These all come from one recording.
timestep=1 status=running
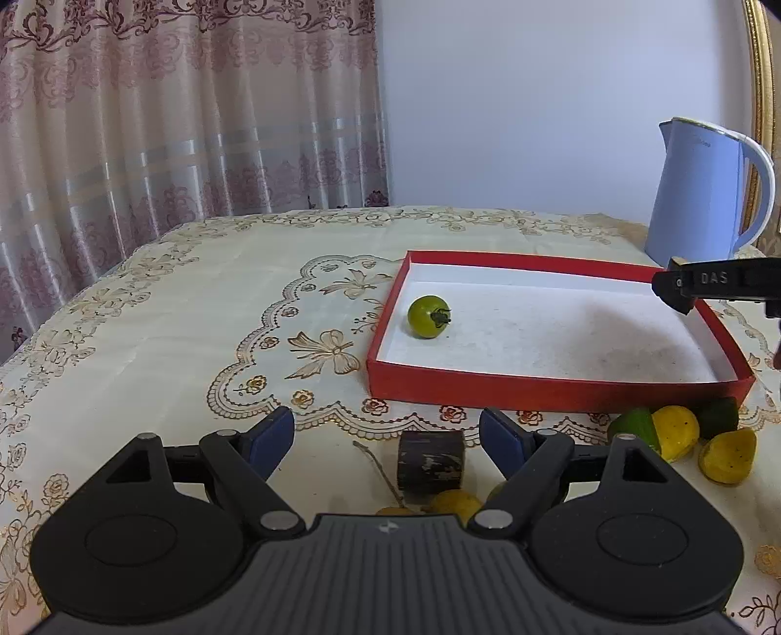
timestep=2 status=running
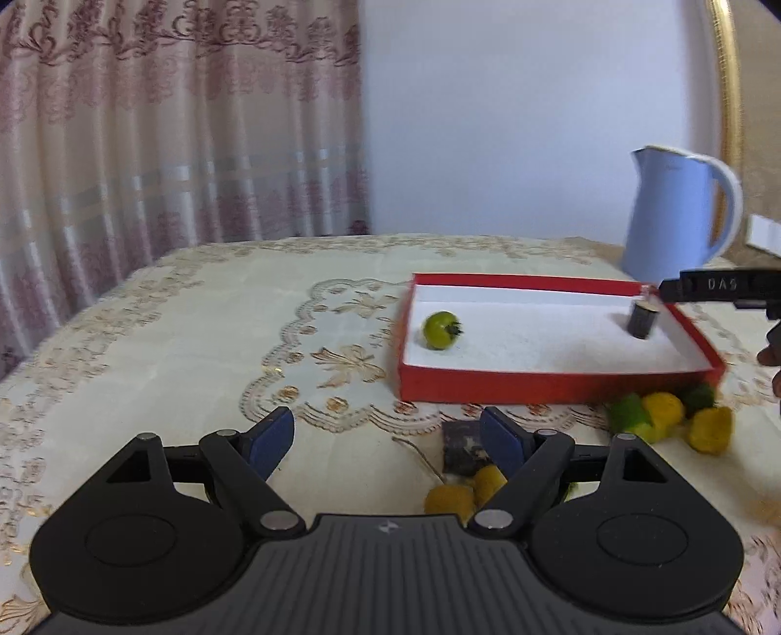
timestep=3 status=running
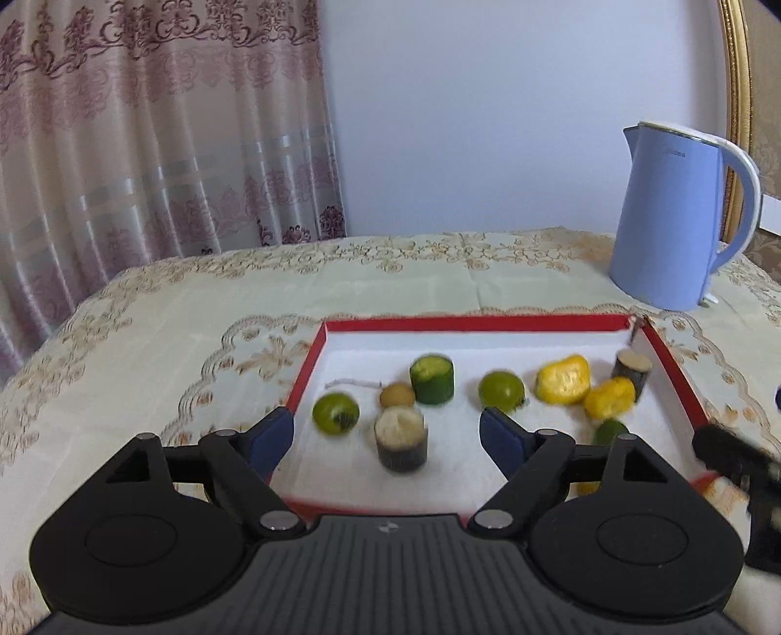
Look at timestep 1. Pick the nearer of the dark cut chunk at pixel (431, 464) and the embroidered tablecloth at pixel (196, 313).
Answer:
The dark cut chunk is the nearer one.
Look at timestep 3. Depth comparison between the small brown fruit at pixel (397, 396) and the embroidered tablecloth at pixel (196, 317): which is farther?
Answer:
The embroidered tablecloth, it's more distant.
